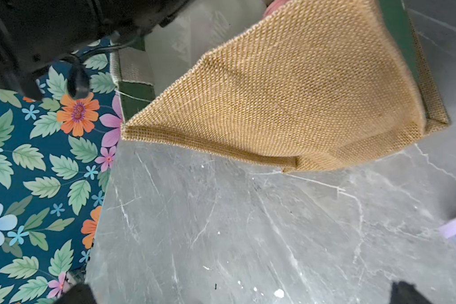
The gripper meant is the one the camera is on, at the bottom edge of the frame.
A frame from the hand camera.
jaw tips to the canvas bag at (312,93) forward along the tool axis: 13.4 centimeters
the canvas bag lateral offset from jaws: 5.5 centimeters right
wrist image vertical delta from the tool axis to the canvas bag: 1.5 centimeters up
